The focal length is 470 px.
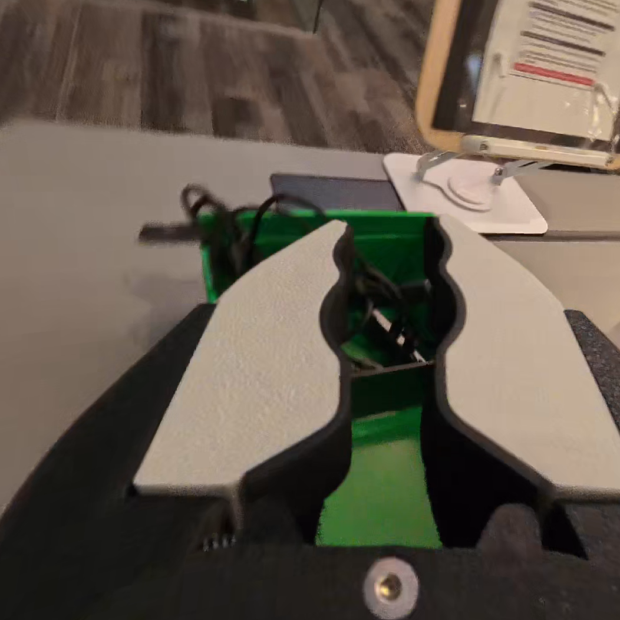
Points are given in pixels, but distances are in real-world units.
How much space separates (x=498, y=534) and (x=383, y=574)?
0.58 inches

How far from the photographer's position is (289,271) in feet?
0.345

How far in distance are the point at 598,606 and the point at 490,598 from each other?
11 millimetres

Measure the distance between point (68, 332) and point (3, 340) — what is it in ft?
0.129

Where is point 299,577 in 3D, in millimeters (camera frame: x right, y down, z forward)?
(0, 28, 55)

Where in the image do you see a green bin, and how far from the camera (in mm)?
[381,241], 436 mm

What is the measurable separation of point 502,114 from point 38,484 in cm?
51.1

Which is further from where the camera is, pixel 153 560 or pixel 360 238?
pixel 360 238

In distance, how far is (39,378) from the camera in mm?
387

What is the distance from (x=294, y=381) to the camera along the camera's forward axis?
3.19 inches

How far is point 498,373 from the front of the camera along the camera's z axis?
77 mm

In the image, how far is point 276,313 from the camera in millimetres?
95

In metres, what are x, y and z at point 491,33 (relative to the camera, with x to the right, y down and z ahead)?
(0.177, -0.272, 0.414)

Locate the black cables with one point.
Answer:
(381, 296)

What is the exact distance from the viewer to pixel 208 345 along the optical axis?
3.55 inches

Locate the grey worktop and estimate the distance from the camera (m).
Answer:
[75, 302], 0.429 m

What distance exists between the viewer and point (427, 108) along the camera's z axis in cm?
44.2

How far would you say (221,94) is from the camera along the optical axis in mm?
2037
